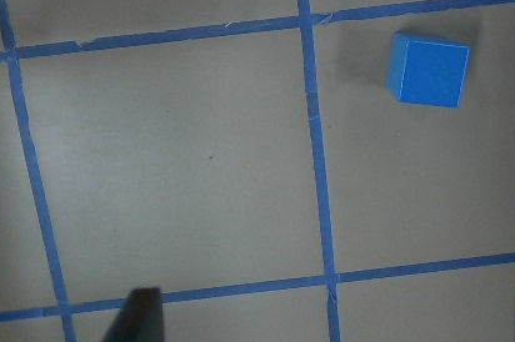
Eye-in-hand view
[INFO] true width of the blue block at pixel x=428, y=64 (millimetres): 60
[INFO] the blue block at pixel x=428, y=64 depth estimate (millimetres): 450
